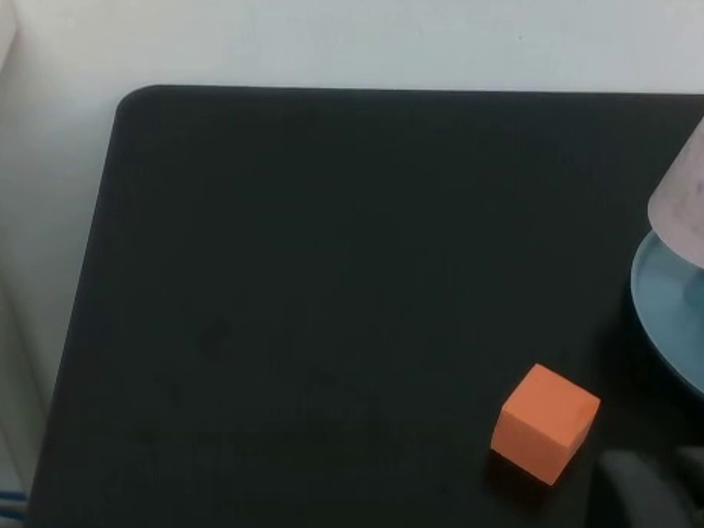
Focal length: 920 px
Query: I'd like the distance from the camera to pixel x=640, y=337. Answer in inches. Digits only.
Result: 22.9
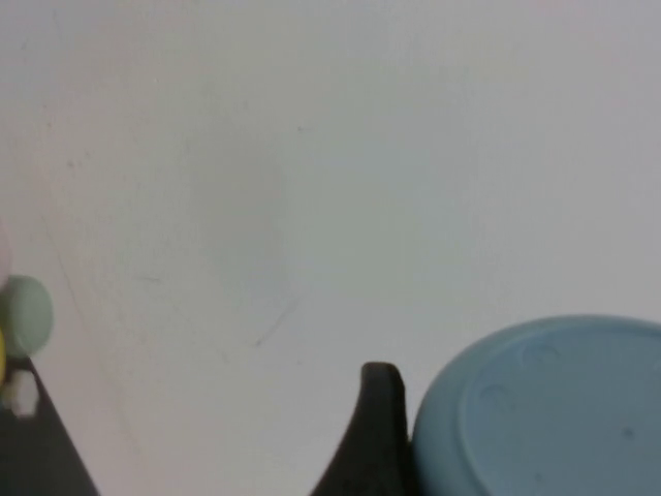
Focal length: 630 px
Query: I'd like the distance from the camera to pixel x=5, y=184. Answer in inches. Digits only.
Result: 20.0
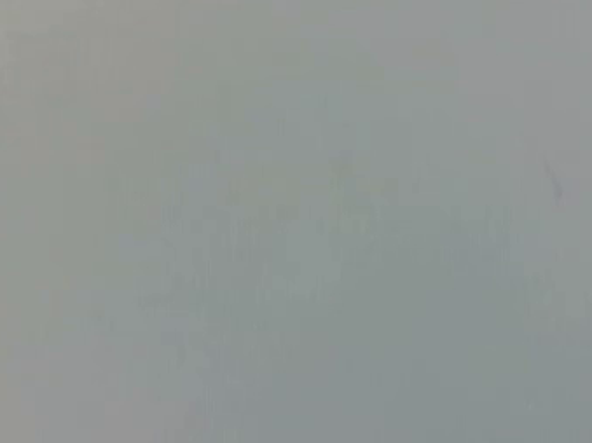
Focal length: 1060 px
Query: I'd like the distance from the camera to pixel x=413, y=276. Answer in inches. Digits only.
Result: 25.0
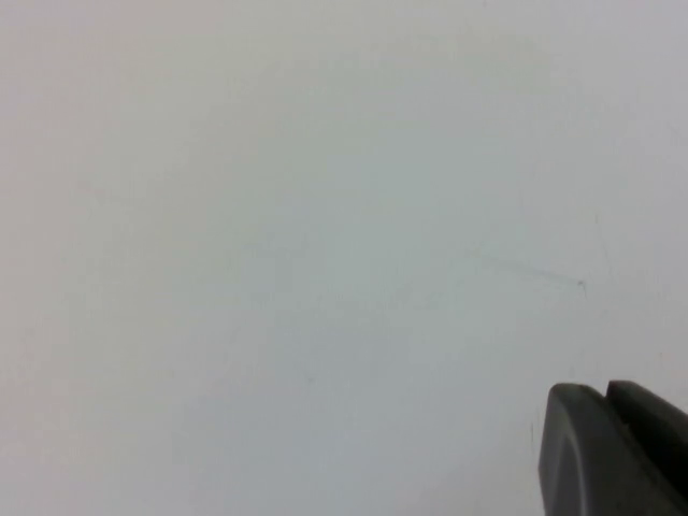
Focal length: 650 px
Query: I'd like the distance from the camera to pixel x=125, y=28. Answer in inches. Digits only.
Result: 16.3
